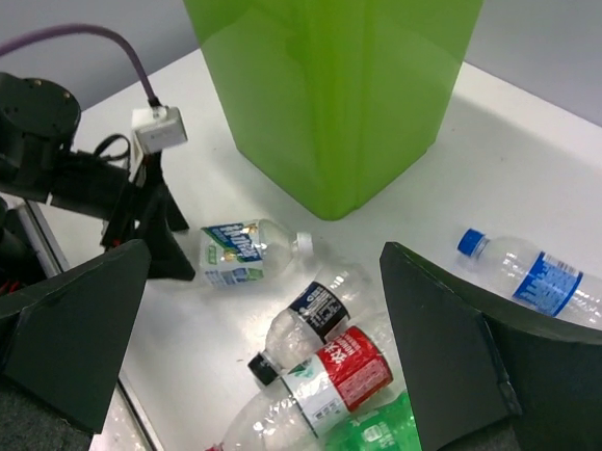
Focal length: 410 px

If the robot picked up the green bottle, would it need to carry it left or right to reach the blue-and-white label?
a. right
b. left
a. right
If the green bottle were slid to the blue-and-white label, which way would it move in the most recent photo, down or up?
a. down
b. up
b. up
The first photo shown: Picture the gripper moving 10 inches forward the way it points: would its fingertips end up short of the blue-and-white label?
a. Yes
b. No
b. No
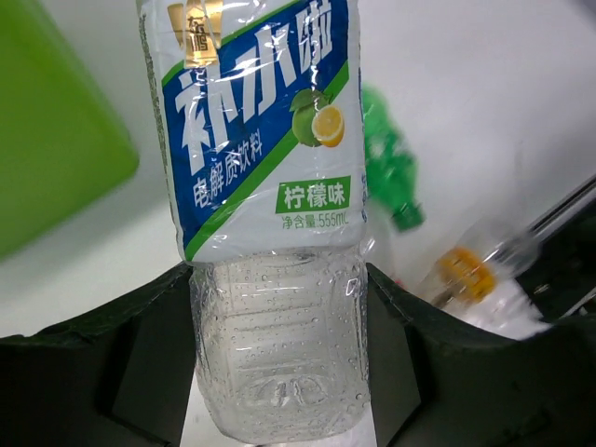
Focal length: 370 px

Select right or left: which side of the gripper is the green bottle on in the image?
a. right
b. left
a. right
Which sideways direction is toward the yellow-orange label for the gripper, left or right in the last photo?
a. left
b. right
b. right
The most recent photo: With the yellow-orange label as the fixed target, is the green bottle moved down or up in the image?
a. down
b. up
a. down
